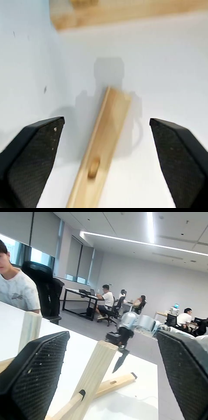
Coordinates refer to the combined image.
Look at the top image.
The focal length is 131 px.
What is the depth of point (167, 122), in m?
0.091
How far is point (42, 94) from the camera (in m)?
0.191
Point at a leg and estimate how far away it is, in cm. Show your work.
Location: (102, 143)
Edges: (87, 146), (113, 155)
Span in pixels = √((113 − 87)² + (155 − 146)²) = 28 px
Physical span ≈ 3.3 cm
Depth = focal length × physical span / span in pixels = 131 × 3.3 / 28 = 15.4 cm
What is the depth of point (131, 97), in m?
0.181
